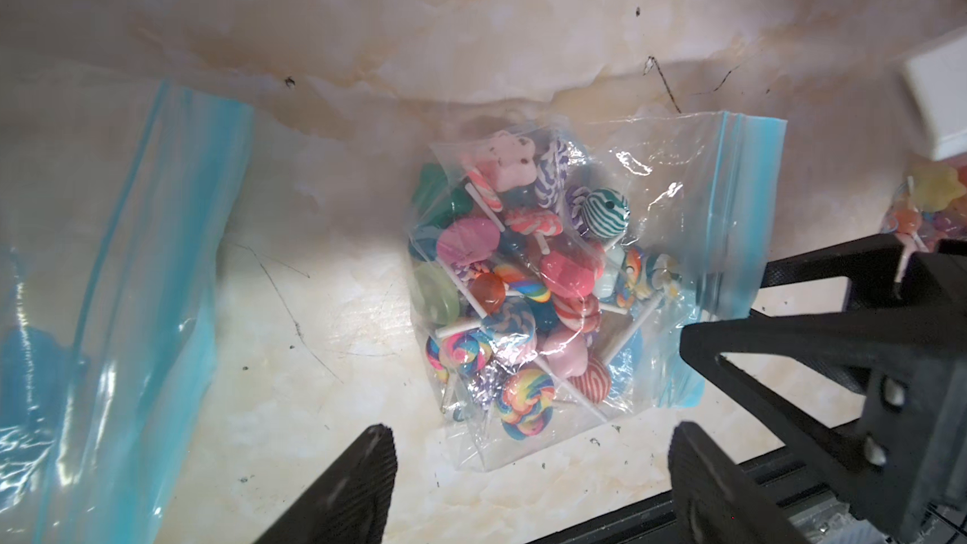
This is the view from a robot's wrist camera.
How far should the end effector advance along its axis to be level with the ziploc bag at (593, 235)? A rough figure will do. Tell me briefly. Still 0.08 m.
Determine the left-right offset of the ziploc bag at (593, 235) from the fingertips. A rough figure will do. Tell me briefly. Just about 0.03 m right.
